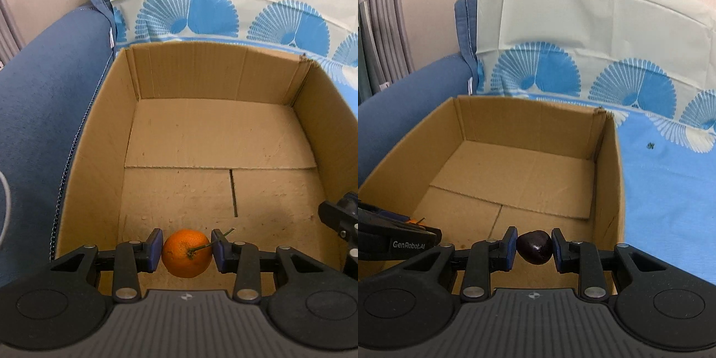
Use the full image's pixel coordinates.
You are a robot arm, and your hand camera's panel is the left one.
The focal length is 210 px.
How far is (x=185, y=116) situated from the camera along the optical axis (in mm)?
300

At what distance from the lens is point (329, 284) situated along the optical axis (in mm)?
52

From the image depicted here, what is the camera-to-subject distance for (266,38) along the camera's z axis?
16.99 inches

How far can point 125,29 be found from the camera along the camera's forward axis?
0.408 meters

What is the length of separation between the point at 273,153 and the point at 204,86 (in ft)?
0.478

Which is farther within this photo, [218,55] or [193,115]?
[193,115]

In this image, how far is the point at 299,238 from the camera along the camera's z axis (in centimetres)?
20.8

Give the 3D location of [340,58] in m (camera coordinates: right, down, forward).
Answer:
(0.517, -0.399, 0.425)

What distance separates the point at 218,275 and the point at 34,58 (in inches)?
16.09

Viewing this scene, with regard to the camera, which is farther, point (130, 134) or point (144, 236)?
point (130, 134)

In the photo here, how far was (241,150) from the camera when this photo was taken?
270 mm

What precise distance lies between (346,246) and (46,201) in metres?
0.369

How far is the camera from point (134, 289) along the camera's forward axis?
62mm

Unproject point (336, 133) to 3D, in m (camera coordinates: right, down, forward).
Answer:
(0.203, -0.060, 0.205)

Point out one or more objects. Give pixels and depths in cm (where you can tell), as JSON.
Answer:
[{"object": "orange mandarin", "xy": [186, 253], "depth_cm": 12.5}, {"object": "open cardboard box", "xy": [221, 82], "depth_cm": 28.7}, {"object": "white cable", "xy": [8, 206]}]

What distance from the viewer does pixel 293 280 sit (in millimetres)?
60

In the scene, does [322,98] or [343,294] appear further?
[322,98]

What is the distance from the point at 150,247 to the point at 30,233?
0.528 ft
